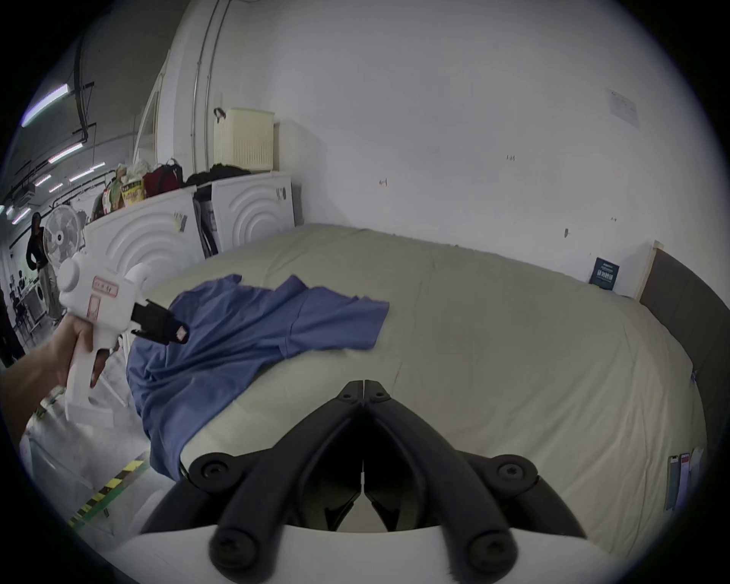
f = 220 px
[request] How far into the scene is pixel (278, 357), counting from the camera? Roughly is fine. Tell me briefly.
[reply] Close to 34 centimeters.
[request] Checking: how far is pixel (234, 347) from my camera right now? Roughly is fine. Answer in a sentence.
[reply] It's about 35 centimeters away.
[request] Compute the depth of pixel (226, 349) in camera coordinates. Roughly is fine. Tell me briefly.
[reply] Roughly 34 centimeters from the viewpoint.
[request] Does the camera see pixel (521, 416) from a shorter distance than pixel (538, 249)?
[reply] Yes
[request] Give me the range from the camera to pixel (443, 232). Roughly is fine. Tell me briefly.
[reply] Depth: 104 centimeters.
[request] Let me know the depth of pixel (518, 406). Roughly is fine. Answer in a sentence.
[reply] It's about 24 centimeters away.
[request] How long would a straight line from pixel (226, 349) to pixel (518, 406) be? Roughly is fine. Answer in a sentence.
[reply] I'd say 51 centimeters.
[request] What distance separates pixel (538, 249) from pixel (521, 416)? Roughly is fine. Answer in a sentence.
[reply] They're about 93 centimeters apart.
